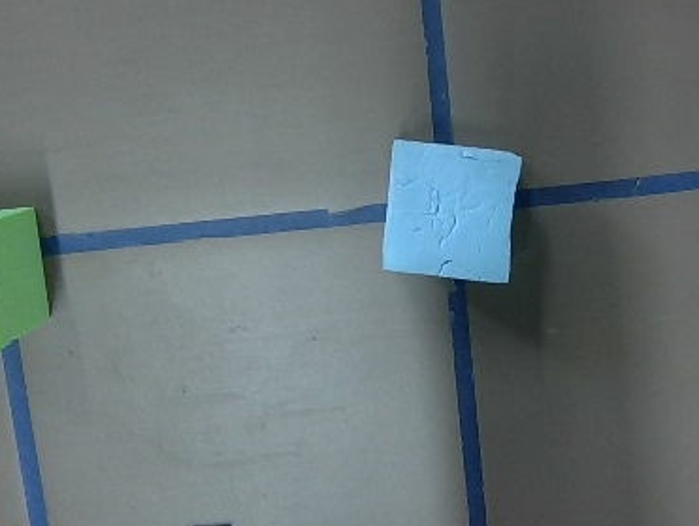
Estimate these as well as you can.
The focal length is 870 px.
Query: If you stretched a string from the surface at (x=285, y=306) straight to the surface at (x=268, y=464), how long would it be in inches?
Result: Straight line: 3.5 inches.
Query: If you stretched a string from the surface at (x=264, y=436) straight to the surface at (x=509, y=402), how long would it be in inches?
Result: Straight line: 5.3 inches.
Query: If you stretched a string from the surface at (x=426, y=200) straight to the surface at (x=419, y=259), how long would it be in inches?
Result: Straight line: 1.1 inches.
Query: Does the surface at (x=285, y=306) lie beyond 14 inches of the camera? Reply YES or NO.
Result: YES
